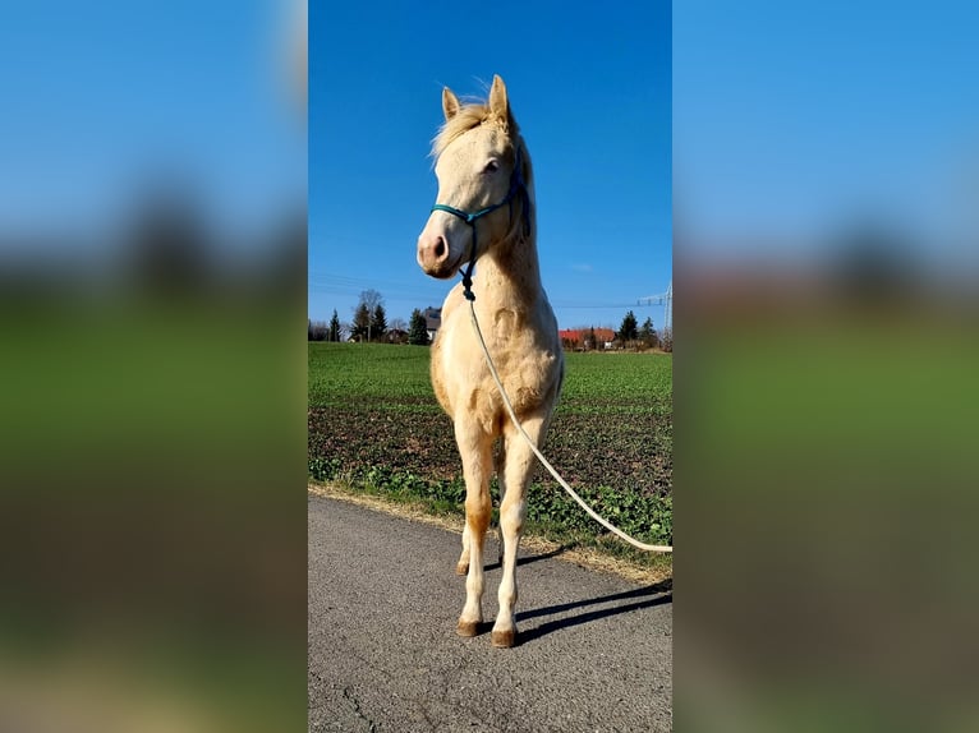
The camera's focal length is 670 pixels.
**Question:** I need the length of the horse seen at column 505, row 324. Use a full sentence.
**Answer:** The real-world length of the horse seen at column 505, row 324 comes to approximately 1.82 m.

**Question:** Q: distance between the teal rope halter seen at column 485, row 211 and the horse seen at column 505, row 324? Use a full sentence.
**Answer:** The distance from the teal rope halter seen at column 485, row 211 to the horse seen at column 505, row 324 is 0.44 m.

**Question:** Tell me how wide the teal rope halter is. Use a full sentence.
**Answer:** The estimated width of the teal rope halter is 0.28 m.

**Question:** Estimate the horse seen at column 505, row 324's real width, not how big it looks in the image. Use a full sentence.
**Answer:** The span of the horse seen at column 505, row 324 from edge to edge is 0.38 m.

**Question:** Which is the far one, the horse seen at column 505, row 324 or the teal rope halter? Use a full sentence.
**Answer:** When the horse seen at column 505, row 324 and the teal rope halter are compared by camera distance, the farther is the horse.

